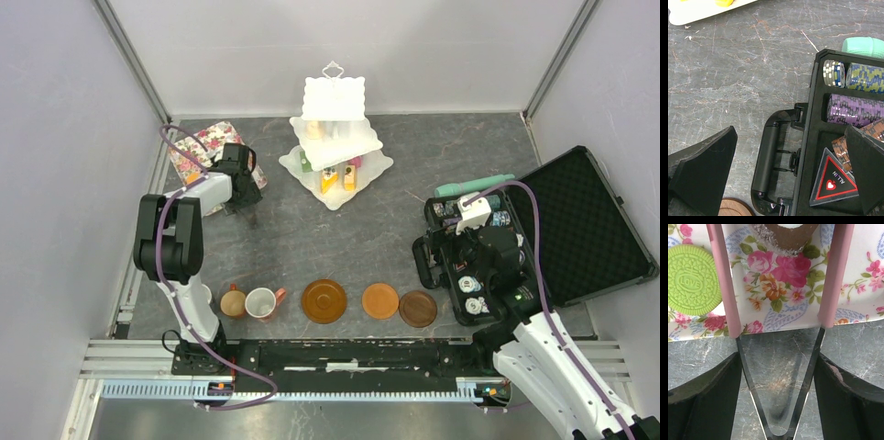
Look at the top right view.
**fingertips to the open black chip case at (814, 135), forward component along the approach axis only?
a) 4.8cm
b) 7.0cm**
a

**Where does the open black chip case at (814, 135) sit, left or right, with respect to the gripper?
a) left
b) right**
b

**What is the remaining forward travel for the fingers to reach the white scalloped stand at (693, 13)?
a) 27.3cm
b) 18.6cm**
a

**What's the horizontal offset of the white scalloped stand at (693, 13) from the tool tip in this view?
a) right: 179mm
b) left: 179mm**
b

